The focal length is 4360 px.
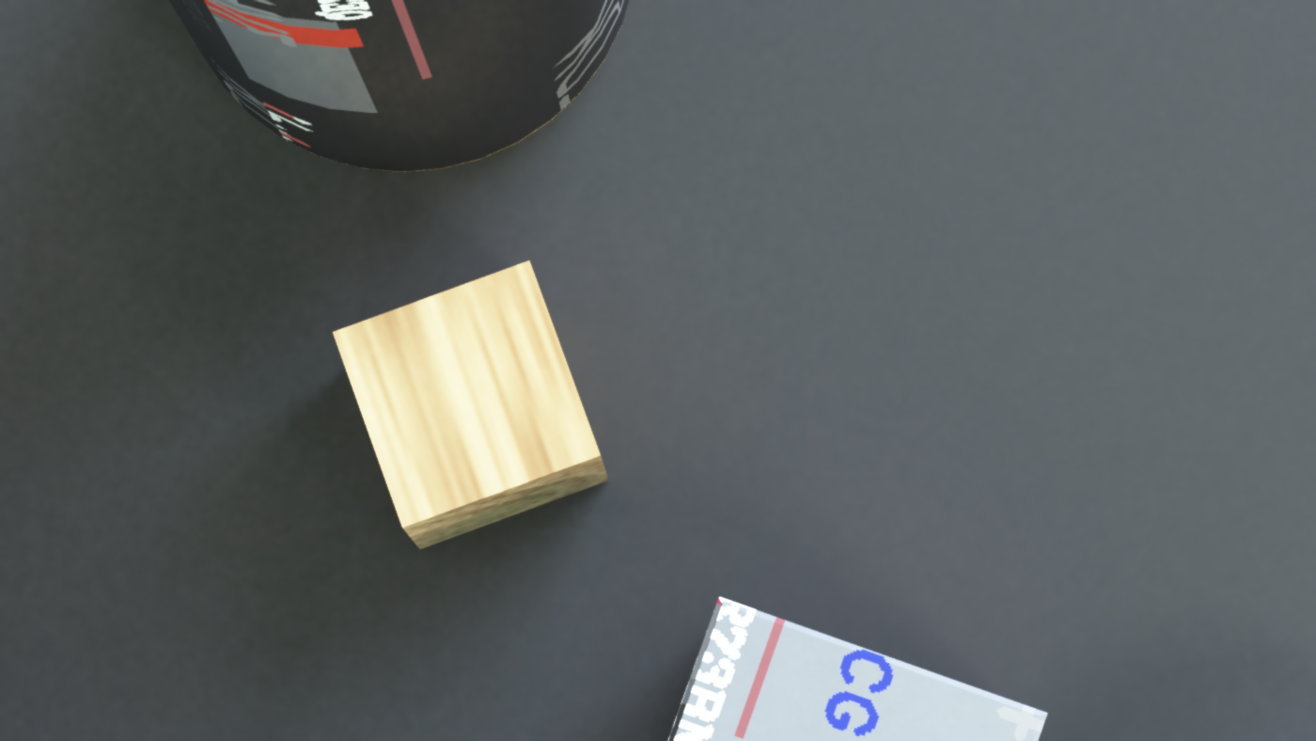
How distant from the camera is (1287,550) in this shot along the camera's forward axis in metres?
0.612

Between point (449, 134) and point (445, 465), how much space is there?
0.046 meters

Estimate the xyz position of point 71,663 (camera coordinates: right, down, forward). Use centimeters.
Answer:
(-8.3, 4.1, 61.4)

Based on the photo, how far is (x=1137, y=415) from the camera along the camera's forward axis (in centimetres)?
61.5

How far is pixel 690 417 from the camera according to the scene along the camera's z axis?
2.024ft

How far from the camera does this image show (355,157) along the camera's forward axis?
61.1 cm

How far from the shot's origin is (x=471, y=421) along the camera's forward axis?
58.9 cm

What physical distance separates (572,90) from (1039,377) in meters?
0.077

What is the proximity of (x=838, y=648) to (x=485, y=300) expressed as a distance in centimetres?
6.8

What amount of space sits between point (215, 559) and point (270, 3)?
0.401ft

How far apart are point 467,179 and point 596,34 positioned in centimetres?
3.4

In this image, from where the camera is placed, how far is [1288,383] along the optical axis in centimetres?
61.5

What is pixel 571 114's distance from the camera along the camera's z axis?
624 mm

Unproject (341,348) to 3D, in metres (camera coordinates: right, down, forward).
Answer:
(-0.043, -0.003, 0.591)

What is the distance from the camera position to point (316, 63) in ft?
1.801

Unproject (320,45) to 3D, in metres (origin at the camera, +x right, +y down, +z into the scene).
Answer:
(-0.042, -0.040, 0.538)

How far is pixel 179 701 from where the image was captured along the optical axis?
61.3cm

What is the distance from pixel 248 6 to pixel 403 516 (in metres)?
0.092
